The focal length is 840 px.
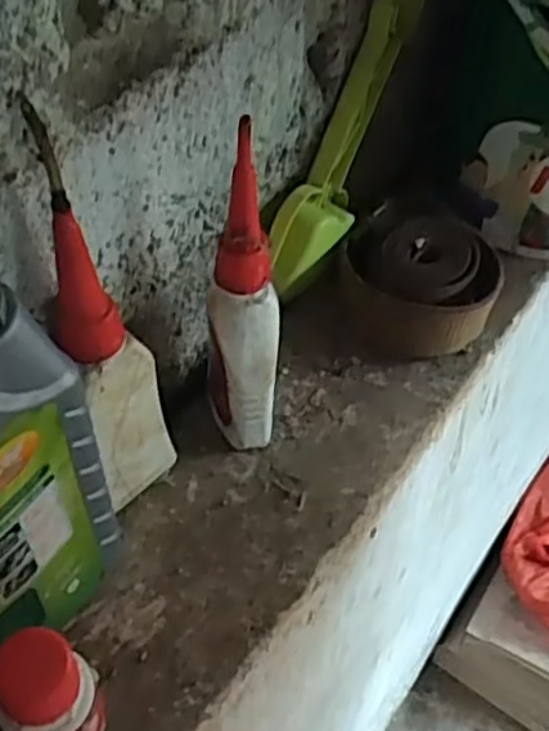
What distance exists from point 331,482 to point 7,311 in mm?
236

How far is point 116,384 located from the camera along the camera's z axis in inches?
15.17

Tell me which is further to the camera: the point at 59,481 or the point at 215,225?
the point at 215,225

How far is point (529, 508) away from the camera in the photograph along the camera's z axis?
1.237 meters

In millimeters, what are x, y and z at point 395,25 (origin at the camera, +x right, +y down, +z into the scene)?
(70, -198, 502)

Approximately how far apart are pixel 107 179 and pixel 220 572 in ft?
0.661

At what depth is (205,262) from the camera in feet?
1.584

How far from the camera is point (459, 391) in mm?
513

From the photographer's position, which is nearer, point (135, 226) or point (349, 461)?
point (135, 226)

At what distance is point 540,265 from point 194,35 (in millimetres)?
315

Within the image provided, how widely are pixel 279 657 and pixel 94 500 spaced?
13.6 centimetres

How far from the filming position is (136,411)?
0.409 m

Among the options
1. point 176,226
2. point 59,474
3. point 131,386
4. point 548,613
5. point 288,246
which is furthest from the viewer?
point 548,613

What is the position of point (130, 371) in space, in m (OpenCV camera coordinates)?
(-0.068, 0.003, 0.390)

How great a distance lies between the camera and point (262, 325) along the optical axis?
16.46 inches

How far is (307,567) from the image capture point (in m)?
0.429

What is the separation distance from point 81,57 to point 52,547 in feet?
0.667

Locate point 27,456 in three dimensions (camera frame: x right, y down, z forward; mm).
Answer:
(-92, 34, 306)

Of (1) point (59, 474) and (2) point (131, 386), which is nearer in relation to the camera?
(1) point (59, 474)

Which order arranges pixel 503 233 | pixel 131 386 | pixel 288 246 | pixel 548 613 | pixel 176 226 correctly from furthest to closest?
pixel 548 613 → pixel 503 233 → pixel 288 246 → pixel 176 226 → pixel 131 386

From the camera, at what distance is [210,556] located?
43.0 centimetres

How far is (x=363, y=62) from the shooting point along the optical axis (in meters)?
0.499

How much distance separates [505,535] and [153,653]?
915 mm
